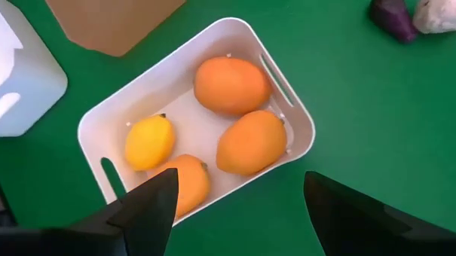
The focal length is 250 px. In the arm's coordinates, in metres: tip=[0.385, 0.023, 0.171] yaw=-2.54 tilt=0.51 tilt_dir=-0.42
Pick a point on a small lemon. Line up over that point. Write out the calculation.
Small lemon: at (148, 142)
Where the gripper would land: (269, 165)
Offset right in the image ≈ -0.126 m
Offset up in the image ≈ 0.023 m
Image right, in the arm's axes = (cos(yaw), sin(yaw)) = (cos(-2.54), sin(-2.54)) = (-0.824, -0.566)
Image up, in the arm's axes = (-sin(yaw), cos(yaw)) = (0.566, -0.824)
Move = offset right · image right + offset up · image up = -0.126 · (-0.824, -0.566) + 0.023 · (0.566, -0.824) = (0.117, 0.052) m
New position = tip + move = (0.385, 0.023) + (0.117, 0.052) = (0.502, 0.075) m
Length of the move = √(0.117² + 0.052²) = 0.128 m
Lined up to begin with (within 0.02 m)? 0.128 ≥ 0.02, so no
